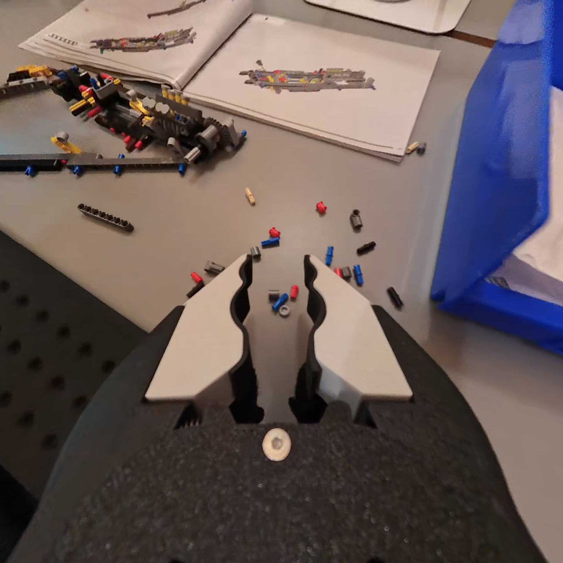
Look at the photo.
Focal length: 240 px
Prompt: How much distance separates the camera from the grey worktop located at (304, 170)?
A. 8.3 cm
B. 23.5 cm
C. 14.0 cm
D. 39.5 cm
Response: B. 23.5 cm

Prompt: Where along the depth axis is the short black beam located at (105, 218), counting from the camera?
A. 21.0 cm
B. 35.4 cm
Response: A. 21.0 cm

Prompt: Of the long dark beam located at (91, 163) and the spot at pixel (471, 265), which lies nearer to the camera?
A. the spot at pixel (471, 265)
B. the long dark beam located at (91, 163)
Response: A. the spot at pixel (471, 265)

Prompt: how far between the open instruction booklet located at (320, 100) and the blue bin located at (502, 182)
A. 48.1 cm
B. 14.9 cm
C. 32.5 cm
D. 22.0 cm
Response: D. 22.0 cm

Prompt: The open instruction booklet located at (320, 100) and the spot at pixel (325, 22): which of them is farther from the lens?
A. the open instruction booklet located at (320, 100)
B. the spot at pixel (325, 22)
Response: B. the spot at pixel (325, 22)

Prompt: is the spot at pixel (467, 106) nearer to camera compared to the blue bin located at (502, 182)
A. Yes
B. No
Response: B. No

